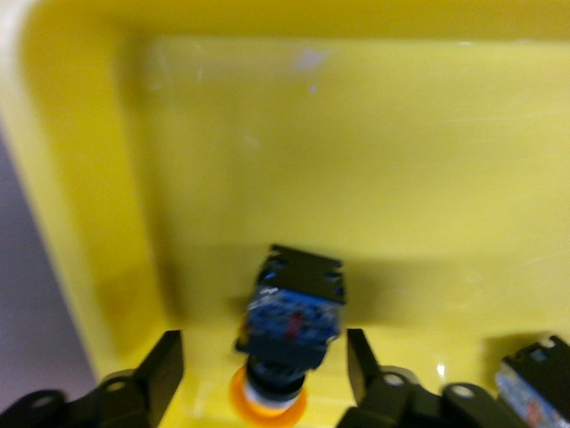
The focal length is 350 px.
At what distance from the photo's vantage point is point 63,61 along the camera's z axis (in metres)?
0.105

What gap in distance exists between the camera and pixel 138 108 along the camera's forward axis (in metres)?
0.129

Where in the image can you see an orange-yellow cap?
[269,416]

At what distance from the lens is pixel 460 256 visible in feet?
0.474

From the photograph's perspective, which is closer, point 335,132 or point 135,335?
point 335,132

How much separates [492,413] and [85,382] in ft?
0.749

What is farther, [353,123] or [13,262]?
[13,262]

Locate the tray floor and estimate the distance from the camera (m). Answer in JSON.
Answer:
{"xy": [401, 177], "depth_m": 0.131}

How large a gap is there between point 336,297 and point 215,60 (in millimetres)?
95

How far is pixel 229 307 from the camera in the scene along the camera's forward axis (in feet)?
0.566

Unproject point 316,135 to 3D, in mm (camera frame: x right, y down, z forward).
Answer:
(11, -30, 127)

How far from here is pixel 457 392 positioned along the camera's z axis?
0.099 m

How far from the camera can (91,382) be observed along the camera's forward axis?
21.6 centimetres

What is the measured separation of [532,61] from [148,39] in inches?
4.96

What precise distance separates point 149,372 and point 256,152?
8.8 centimetres

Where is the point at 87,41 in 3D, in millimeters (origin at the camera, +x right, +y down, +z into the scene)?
(-63, -55, 107)

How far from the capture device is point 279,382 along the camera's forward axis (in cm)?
14.8

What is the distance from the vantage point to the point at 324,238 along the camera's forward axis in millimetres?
148
